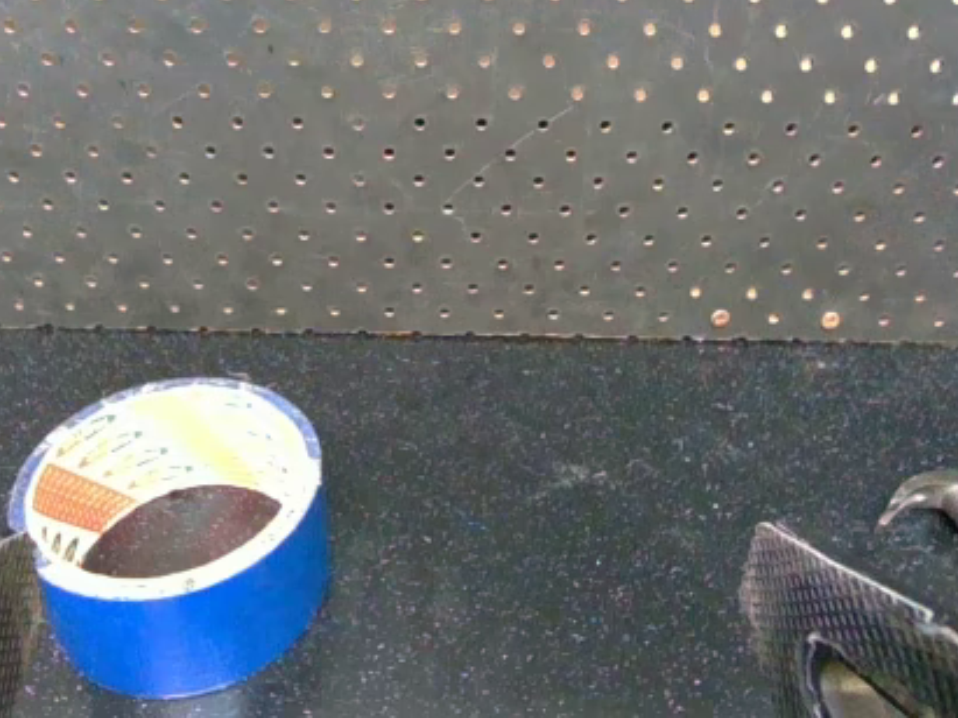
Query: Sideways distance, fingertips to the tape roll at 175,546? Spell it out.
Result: Left: three inches
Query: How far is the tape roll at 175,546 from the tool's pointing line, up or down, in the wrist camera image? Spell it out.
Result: Down: five inches
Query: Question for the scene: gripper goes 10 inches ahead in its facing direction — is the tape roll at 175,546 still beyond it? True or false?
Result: False
